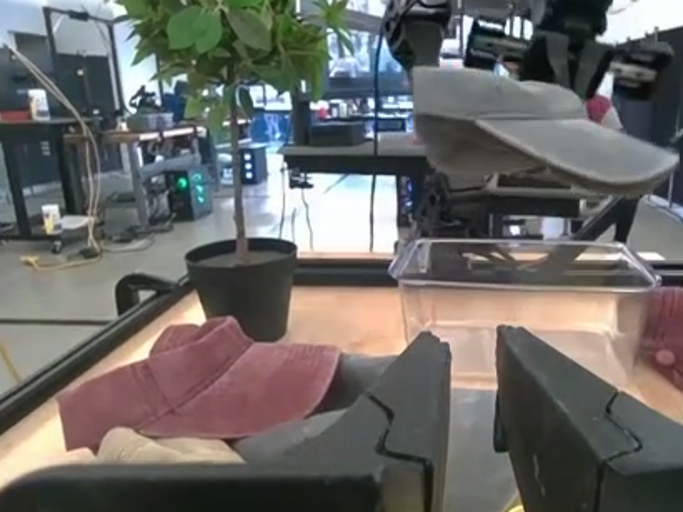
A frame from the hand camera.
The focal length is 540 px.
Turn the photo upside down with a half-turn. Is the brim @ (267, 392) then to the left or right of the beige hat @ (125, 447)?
left
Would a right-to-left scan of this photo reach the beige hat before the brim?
no
